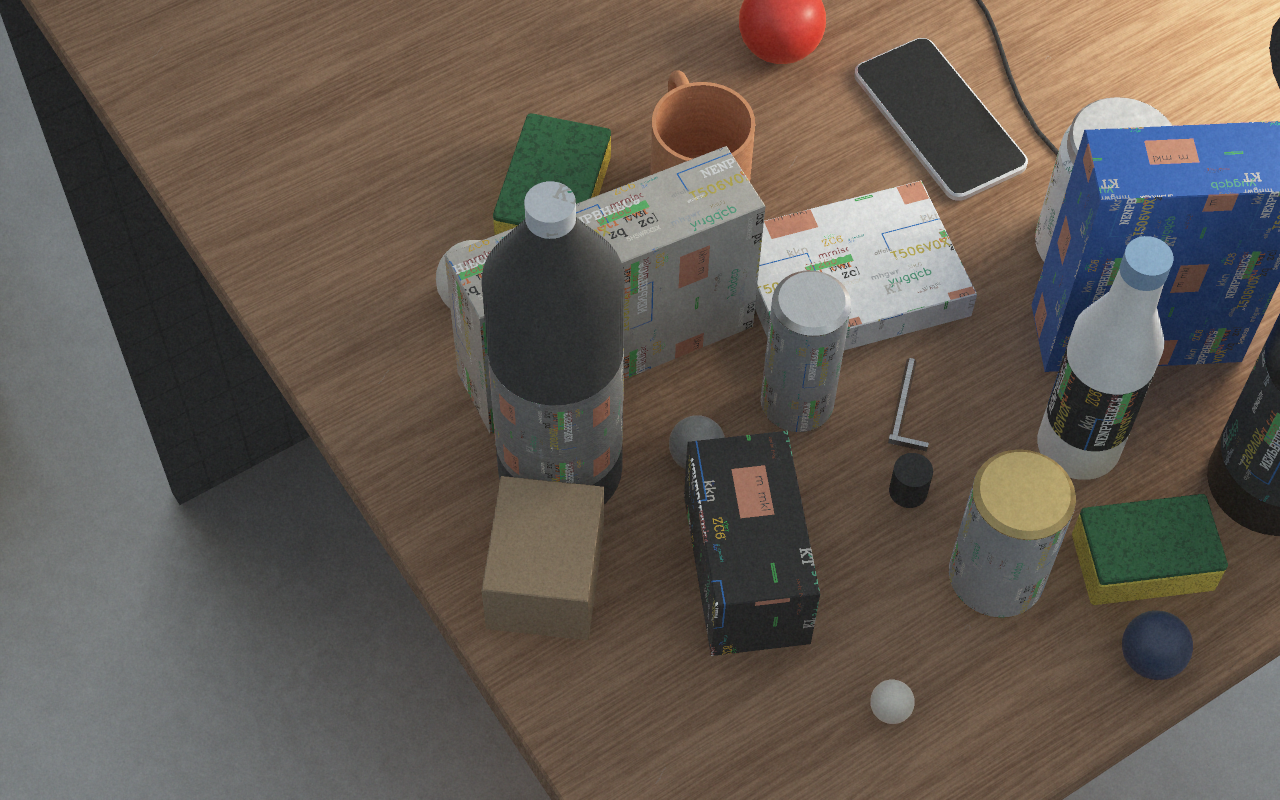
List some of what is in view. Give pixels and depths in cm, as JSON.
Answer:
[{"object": "ball", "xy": [892, 701], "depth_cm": 138.8}, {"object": "hex key", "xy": [902, 410], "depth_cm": 152.9}]

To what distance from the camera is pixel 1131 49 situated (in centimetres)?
171.8

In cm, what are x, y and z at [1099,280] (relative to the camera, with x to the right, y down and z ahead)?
(31.4, -8.2, 145.7)

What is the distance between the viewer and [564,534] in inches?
55.63

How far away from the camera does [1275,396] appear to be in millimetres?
1373

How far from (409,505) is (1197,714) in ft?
4.155

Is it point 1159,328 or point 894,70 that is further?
point 894,70

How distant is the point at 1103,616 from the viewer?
1453 mm

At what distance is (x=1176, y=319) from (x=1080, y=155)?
6.28 inches

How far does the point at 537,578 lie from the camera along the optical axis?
1.396 meters

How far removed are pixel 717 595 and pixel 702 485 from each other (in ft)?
0.267

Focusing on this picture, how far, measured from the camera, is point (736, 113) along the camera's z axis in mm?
1590

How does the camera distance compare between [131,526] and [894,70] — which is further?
[131,526]

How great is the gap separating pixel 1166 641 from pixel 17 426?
165.0cm

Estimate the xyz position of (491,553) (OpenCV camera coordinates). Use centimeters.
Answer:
(-9.8, 10.1, 140.5)

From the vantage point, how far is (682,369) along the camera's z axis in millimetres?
1553

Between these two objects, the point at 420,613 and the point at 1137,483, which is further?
the point at 420,613

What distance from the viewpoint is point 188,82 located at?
1688mm
